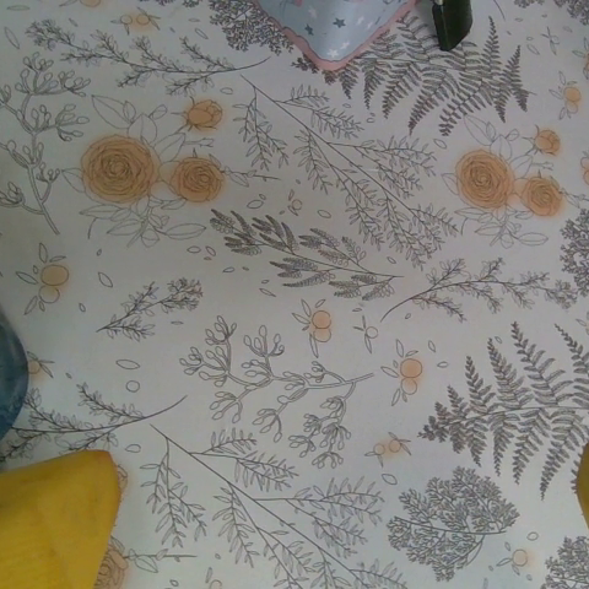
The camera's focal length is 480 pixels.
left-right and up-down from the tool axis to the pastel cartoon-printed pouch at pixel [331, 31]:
6 mm to the left and 88 mm up
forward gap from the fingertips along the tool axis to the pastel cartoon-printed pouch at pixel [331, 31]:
229 mm
